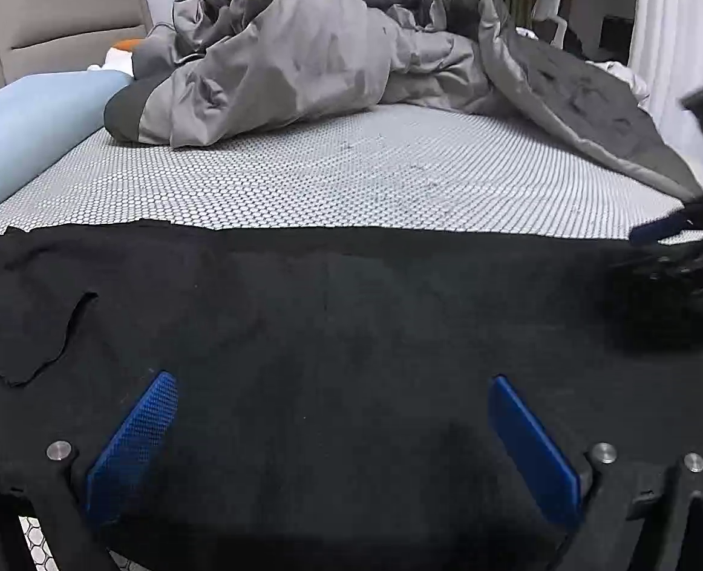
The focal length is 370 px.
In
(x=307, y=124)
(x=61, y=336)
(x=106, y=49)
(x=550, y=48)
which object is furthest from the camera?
(x=106, y=49)

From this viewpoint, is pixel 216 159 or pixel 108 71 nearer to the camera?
pixel 216 159

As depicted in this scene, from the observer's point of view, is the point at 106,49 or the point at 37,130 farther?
the point at 106,49

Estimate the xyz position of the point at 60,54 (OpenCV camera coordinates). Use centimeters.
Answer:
(-99.6, -79.2, 80.8)

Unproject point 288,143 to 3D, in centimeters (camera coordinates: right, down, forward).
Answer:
(-9.8, -22.5, 55.8)

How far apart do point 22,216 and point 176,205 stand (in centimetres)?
25.8

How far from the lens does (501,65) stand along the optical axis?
682mm

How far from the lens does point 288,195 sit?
1.380 feet

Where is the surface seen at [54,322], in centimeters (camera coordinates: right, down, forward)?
(-19.0, 2.7, 18.6)

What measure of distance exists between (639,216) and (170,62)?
920 mm

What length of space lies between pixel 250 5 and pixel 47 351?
20.74 inches

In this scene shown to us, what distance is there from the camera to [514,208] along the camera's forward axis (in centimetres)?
43.1

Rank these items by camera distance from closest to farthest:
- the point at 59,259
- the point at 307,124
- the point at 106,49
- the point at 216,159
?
the point at 59,259 → the point at 216,159 → the point at 307,124 → the point at 106,49

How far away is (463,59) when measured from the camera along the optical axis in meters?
0.759

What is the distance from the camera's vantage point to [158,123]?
0.528m

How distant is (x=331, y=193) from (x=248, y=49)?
266mm

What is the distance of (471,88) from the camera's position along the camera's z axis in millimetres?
792

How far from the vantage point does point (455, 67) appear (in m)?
0.768

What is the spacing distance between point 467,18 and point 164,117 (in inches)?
29.26

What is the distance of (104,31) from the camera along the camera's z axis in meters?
1.019

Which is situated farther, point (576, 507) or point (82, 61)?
point (82, 61)

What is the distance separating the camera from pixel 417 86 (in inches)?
31.31

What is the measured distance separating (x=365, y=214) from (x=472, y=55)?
2.162ft
